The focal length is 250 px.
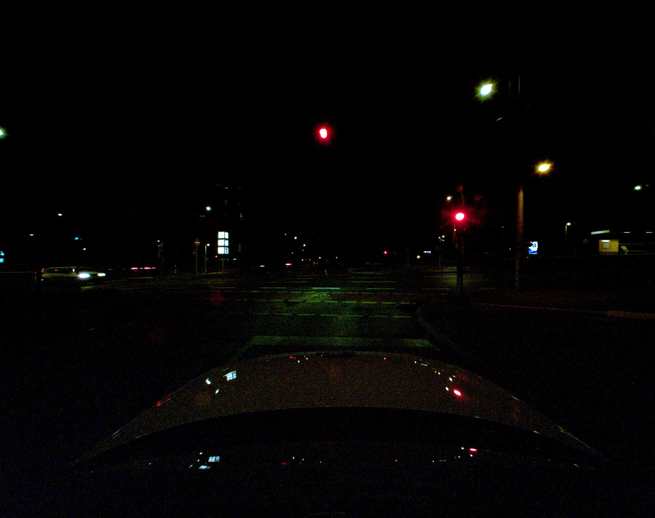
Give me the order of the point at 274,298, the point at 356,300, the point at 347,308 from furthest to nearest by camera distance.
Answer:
the point at 274,298 > the point at 356,300 > the point at 347,308

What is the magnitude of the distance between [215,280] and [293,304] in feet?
48.4

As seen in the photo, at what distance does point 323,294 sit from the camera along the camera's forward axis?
432 inches

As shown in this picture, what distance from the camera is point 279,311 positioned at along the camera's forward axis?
724cm

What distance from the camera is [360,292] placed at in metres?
11.8

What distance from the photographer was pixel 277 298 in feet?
32.6

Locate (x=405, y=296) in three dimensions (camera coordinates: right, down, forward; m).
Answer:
(3.15, 1.65, 10.45)

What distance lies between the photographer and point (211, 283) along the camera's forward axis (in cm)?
1728

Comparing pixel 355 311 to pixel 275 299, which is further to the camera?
pixel 275 299

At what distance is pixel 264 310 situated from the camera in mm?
7469

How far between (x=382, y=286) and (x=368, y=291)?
2093 mm

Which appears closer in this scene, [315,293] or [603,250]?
[315,293]

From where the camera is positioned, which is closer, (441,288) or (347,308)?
(347,308)

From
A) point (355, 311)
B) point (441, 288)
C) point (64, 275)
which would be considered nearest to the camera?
point (355, 311)

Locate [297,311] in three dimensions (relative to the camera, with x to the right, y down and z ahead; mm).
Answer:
(-1057, 1634, 7550)

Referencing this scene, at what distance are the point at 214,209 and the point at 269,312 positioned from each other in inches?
2393

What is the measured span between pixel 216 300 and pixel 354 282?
30.3 feet

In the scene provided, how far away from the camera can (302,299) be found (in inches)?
377

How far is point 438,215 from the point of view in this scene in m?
48.3

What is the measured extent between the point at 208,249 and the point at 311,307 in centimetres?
5921

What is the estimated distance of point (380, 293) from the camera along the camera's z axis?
11.5m

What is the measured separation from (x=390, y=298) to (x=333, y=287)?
4.34 m

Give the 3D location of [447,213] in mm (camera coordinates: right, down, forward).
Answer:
(22926, -8723, 48793)
